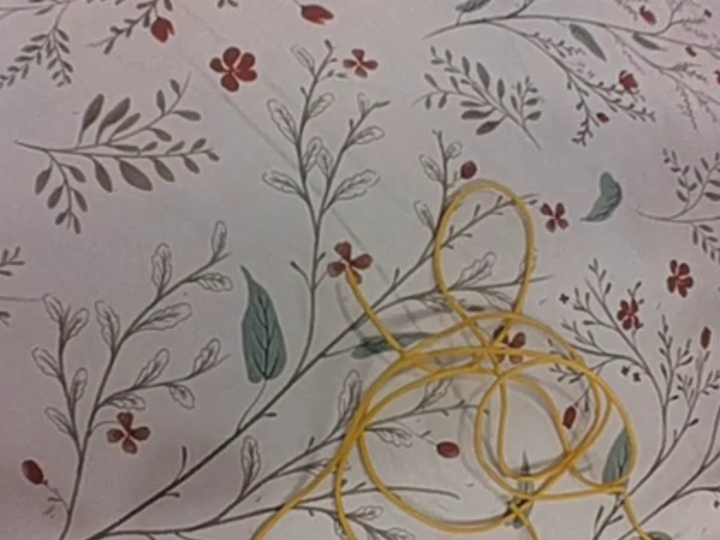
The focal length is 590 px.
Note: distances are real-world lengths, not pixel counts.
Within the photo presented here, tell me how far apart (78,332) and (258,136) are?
0.085 meters

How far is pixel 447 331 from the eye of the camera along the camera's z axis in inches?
7.59

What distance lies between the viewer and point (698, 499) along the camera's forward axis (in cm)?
20.7

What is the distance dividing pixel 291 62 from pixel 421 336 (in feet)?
0.347

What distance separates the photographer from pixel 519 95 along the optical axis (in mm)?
223

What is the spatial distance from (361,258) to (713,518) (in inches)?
7.49

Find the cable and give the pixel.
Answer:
[473, 391]

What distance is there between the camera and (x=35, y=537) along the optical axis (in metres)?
0.146

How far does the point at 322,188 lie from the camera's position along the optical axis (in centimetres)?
19.3

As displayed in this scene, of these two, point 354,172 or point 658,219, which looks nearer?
point 354,172

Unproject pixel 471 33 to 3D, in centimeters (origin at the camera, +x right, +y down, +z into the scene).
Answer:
(4.4, -9.7, 22.3)

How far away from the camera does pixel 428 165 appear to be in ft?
0.671

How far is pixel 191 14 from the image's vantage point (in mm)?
194

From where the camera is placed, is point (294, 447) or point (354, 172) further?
point (354, 172)

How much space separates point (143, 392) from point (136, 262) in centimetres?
4.0

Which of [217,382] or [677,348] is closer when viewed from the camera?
[217,382]

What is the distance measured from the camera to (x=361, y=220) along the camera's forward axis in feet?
0.635

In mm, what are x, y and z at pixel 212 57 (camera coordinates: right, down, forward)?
(-52, -74, 192)
